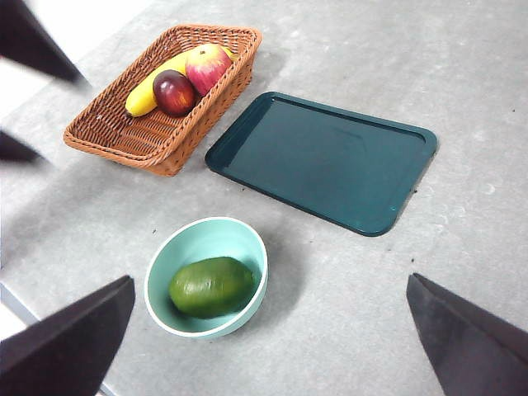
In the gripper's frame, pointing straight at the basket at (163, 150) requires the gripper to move down.
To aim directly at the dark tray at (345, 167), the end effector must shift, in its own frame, down.
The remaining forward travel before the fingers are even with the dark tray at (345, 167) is 32.9 cm.
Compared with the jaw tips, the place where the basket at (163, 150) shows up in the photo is higher.
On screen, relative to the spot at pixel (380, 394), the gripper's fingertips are higher.
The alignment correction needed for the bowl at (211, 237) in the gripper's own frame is 6.4 cm left and 11.2 cm down.
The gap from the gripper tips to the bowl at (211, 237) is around 28.3 cm.
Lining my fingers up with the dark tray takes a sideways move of 9.0 cm right.
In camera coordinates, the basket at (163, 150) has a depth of 46.1 cm.
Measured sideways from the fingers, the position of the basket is 13.2 cm left.
